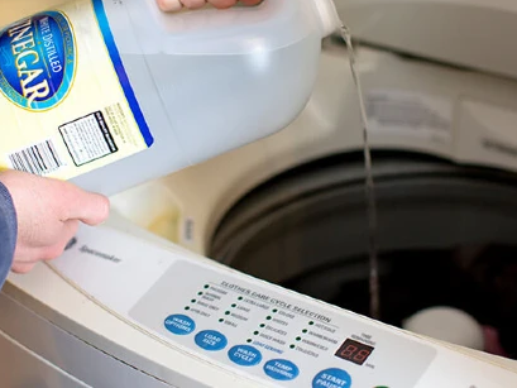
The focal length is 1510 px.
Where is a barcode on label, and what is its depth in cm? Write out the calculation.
Position in the image: (37, 158)
Opposite edges: (10, 161), (60, 158)
Size in pixels = sqrt((60 - 10)^2 + (161 - 158)^2) = 50 px
Physical size: about 3.4 cm
Distance = focal length * physical size / size in pixels = 1510 * 3.4 / 50 = 102.7 cm
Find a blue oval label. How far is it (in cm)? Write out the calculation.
Position in the image: (34, 61)
Opposite edges: (20, 106), (48, 13)
Size in pixels = sqrt((48 - 20)^2 + (106 - 13)^2) = 97 px
Physical size: about 6.7 cm
Distance = focal length * physical size / size in pixels = 1510 * 6.7 / 97 = 104.3 cm
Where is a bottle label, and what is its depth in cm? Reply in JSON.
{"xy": [52, 94], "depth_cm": 102.6}
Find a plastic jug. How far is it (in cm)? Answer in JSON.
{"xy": [133, 84], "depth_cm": 106.2}
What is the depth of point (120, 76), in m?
1.021
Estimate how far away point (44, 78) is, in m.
1.029
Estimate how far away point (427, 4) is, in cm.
122.9
